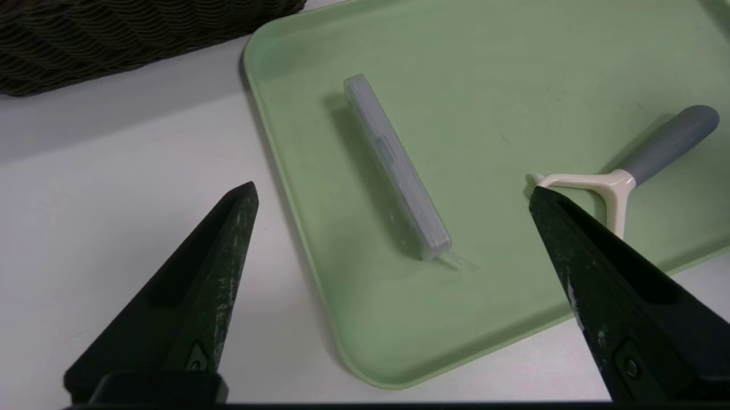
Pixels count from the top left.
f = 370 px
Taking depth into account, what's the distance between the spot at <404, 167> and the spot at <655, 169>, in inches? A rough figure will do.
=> 7 inches.
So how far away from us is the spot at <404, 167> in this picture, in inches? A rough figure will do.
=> 9 inches.
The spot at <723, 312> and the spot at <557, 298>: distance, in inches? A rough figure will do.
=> 4 inches.
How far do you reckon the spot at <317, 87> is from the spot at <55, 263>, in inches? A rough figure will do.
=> 8 inches.
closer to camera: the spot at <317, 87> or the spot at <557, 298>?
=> The spot at <557, 298>.
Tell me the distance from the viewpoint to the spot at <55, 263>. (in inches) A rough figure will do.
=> 9 inches.
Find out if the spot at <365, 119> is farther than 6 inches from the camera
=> Yep.
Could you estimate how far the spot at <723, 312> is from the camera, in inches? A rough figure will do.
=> 9 inches.
